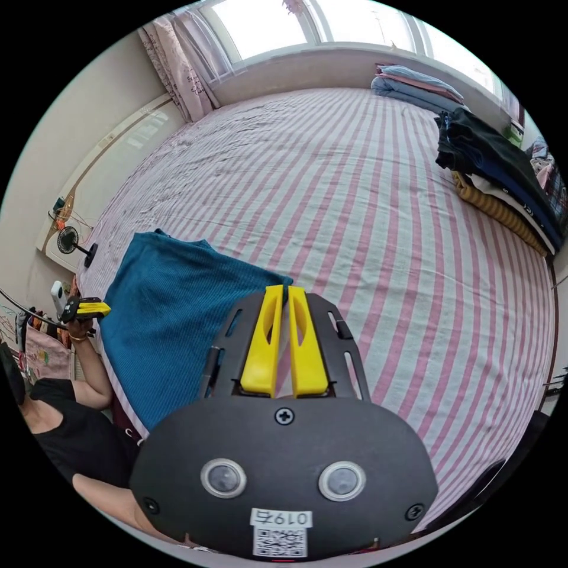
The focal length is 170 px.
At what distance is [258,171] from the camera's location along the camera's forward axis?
1.169ft

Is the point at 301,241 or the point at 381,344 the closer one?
the point at 381,344

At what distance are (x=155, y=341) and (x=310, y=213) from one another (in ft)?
1.235

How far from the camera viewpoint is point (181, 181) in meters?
0.504

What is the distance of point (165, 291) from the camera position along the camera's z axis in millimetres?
284

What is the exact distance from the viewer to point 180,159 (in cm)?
64.1

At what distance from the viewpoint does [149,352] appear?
0.814ft

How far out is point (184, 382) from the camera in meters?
0.215

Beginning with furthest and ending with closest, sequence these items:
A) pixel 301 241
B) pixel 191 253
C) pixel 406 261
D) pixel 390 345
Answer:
1. pixel 191 253
2. pixel 301 241
3. pixel 406 261
4. pixel 390 345

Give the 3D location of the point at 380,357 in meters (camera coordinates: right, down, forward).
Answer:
(0.111, 0.080, 0.167)

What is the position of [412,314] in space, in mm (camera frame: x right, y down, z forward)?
(157, 32, 170)

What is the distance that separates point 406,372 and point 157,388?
39.8cm

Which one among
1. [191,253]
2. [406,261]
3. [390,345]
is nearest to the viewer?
[390,345]

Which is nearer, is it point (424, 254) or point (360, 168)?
point (424, 254)

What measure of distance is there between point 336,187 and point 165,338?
0.426 metres

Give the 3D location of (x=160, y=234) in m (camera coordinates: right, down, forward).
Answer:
(-0.346, -0.149, 0.366)

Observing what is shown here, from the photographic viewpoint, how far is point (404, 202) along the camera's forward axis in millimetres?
226

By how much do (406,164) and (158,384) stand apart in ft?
2.258

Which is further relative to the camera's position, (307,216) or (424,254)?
(307,216)

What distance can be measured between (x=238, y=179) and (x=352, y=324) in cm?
42.1

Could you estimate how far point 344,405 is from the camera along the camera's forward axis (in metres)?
0.047

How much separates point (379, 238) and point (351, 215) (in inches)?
2.34

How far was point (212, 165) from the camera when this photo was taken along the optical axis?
1.497ft
